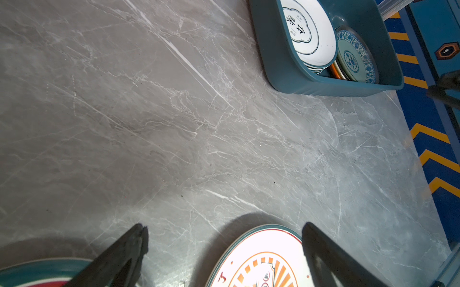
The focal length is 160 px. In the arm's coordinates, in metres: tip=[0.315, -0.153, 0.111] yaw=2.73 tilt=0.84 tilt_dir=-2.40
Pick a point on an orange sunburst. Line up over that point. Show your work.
Orange sunburst: pixel (261, 261)
Spot straight below the gripper: (186, 213)
Gap right in the picture ~ 0.097 m
Gap up in the picture ~ -0.057 m
Picture right, in the arm's axes = (cos(yaw), sin(yaw)) = (cos(2.73), sin(2.73)) = (-0.916, 0.400)
Picture up, in the arm's axes = (-sin(yaw), cos(yaw)) = (-0.400, -0.916)
Move = gap right * picture right + gap up * picture up = 0.097 * (-0.916, 0.400) + (-0.057) * (-0.400, -0.916) = (-0.066, 0.091) m
Goal = tip + move = (0.315, -0.153) + (-0.066, 0.091) = (0.249, -0.062) m
Length of the move = sqrt((-0.066)**2 + 0.091**2) = 0.112 m
Lined up before the move (within 0.02 m)? 0.112 >= 0.02, so no
